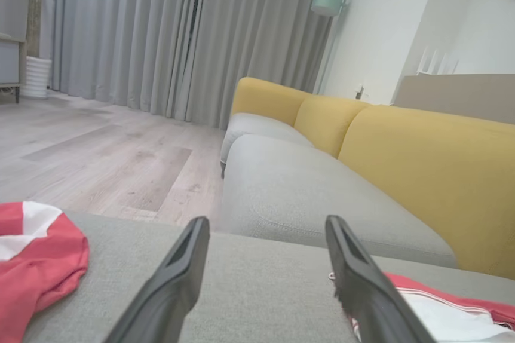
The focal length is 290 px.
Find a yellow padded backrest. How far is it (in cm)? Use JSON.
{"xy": [513, 187], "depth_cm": 67.3}
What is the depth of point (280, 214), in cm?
64.3
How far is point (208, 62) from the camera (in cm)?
332.9
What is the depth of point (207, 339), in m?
0.237
